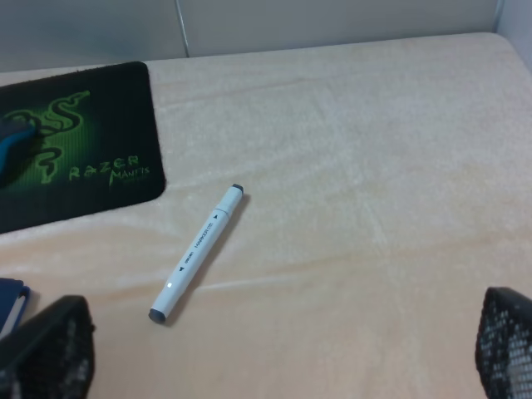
- From this photo, how wide is the pen located at (198, 253)? (Unit: centimetres)
= 1.7
